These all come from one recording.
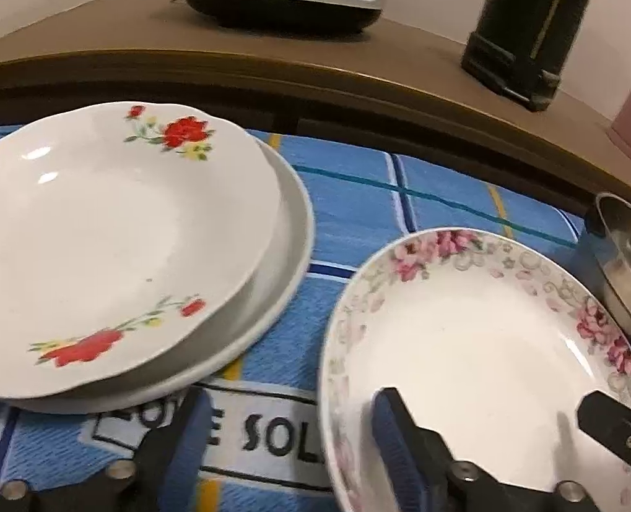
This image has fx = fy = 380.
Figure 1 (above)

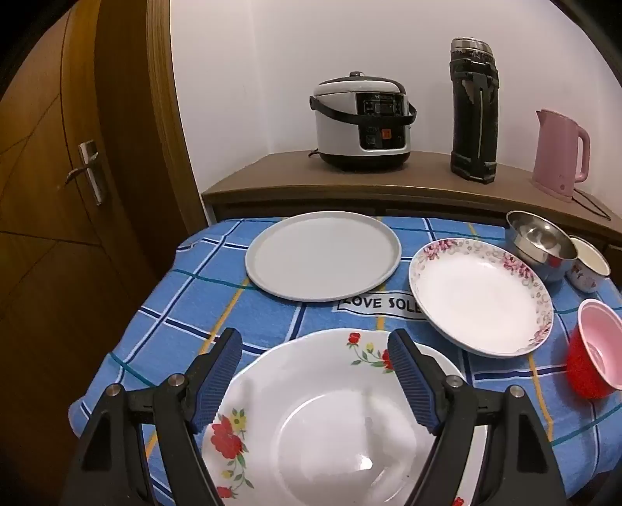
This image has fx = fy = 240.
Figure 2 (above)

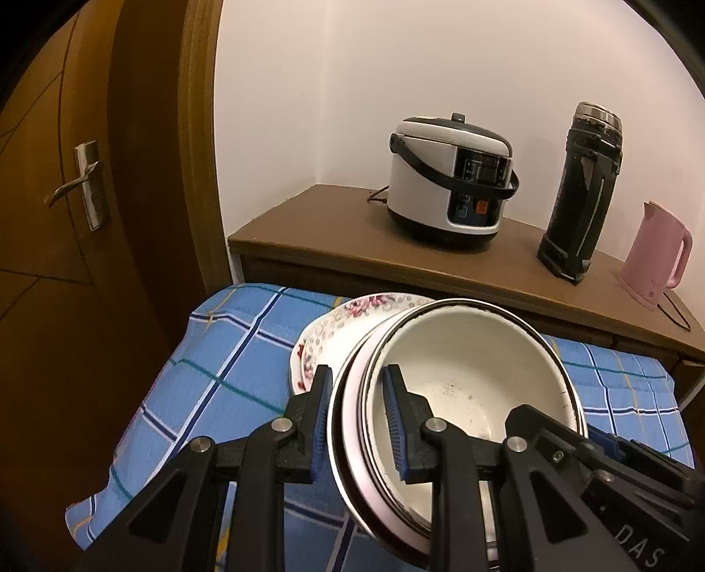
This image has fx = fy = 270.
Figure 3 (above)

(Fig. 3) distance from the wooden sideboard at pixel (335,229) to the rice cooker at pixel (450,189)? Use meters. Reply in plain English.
0.200 m
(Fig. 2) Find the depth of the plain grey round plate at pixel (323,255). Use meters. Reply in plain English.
It's roughly 0.308 m from the lens.
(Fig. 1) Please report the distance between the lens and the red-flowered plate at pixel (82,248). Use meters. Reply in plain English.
It's 0.150 m away.
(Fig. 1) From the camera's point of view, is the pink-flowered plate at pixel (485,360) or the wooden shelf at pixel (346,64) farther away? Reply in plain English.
I'd go with the wooden shelf.
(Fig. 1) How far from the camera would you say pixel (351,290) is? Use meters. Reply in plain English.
Somewhere near 0.127 m.
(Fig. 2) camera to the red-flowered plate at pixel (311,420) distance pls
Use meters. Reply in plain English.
Close to 0.143 m.
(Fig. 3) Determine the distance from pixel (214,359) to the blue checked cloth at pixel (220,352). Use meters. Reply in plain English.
0.011 m
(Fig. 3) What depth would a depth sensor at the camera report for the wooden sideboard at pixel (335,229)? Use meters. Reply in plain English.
It's roughly 0.447 m from the lens.
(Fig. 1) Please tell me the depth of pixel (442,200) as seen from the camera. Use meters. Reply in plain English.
Its depth is about 0.234 m.
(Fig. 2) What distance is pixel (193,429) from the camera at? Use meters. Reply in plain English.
Estimated at 0.055 m.
